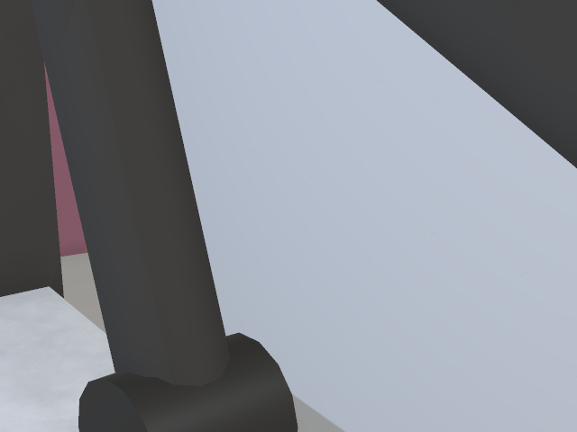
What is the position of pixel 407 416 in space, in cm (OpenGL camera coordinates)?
(7.6, -12.9, -81.2)

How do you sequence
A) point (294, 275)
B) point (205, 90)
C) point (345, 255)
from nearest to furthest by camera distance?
point (345, 255) < point (294, 275) < point (205, 90)

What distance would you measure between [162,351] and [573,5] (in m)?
0.278

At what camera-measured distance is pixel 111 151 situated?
1.697 ft

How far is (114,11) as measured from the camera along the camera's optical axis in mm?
515

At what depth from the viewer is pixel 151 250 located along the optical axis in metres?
0.521

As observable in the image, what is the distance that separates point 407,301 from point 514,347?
0.331ft

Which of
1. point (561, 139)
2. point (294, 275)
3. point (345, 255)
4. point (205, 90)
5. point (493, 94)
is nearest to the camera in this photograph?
point (561, 139)

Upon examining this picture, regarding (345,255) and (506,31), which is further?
(345,255)

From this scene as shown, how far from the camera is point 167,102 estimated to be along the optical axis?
0.531m

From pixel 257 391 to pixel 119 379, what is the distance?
59mm

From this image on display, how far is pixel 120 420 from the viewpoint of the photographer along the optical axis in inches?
20.56

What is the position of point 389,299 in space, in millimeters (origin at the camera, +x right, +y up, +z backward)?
(64, -53, -805)

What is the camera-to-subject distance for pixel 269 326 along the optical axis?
95.5 centimetres

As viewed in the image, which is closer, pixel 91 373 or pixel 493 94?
pixel 493 94

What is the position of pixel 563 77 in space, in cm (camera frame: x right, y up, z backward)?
(6.4, 3.2, -29.5)

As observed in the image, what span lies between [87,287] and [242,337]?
100.88 inches

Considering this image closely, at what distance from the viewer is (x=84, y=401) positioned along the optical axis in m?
0.545

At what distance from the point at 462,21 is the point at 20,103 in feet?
2.319

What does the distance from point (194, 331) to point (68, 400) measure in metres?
0.329

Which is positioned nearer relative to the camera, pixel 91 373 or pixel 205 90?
pixel 91 373

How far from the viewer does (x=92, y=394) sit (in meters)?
0.537

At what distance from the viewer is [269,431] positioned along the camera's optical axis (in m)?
0.538
